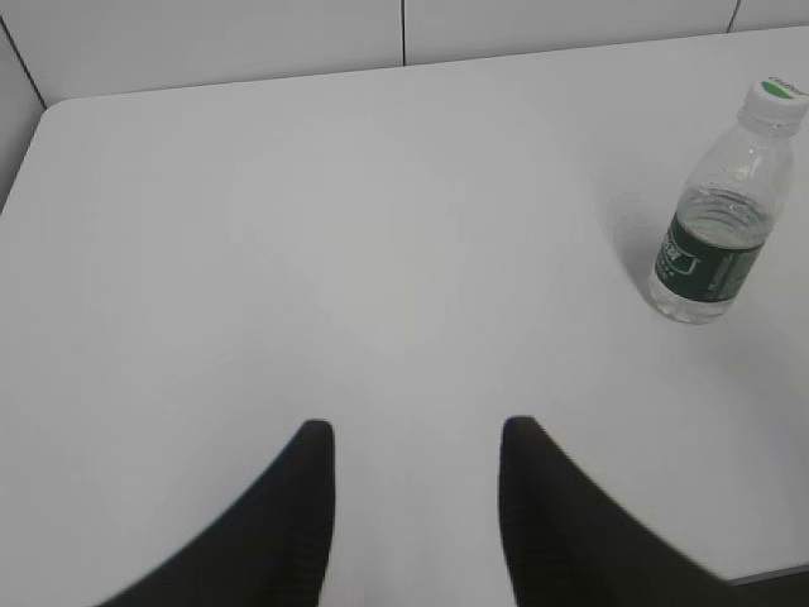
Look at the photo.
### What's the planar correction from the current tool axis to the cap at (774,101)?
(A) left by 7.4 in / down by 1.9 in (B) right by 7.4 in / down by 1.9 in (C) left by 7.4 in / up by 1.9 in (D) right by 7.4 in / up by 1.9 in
D

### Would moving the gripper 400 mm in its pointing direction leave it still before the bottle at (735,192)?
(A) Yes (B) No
B

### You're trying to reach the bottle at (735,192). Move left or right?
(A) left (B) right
B

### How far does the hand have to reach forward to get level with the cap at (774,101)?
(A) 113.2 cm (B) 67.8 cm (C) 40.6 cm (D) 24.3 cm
D

